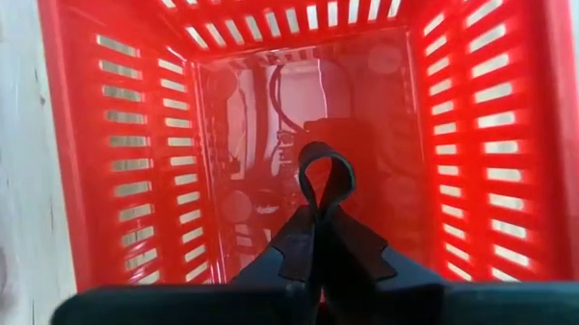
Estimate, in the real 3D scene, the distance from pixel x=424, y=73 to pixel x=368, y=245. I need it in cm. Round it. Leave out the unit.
7
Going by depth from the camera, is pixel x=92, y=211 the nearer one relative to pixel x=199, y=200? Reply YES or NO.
YES
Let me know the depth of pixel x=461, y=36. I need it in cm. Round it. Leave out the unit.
9
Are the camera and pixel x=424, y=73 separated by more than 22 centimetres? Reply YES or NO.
NO
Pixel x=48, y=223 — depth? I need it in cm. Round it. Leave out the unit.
14
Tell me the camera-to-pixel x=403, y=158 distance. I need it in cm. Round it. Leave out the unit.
12
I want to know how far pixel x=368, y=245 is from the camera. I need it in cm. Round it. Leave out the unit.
7
